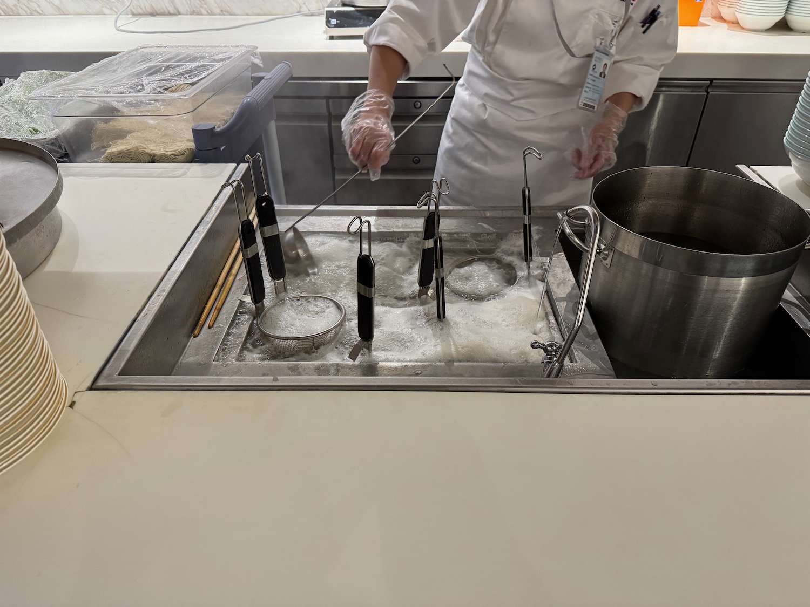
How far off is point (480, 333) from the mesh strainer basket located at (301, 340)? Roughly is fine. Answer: 30 cm
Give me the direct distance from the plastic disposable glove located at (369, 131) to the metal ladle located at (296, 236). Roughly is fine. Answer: 26 cm
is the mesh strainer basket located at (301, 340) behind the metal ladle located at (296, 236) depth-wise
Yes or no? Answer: no
